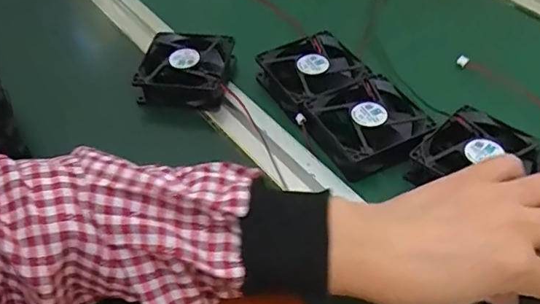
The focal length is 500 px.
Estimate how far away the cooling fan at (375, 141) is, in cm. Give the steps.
Edges: (320, 147), (415, 104)
Real size ≈ 8.7 cm
Size in pixels = √((415 − 320)² + (147 − 104)²) = 104 px
Distance = focal length × real size / size in pixels = 500 × 8.7 / 104 = 41.8 cm
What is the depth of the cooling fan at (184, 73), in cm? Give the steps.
Edges: (134, 73), (231, 73)
Real size ≈ 9.2 cm
Size in pixels = 231 − 134 = 97 px
Distance = focal length × real size / size in pixels = 500 × 9.2 / 97 = 47.4 cm
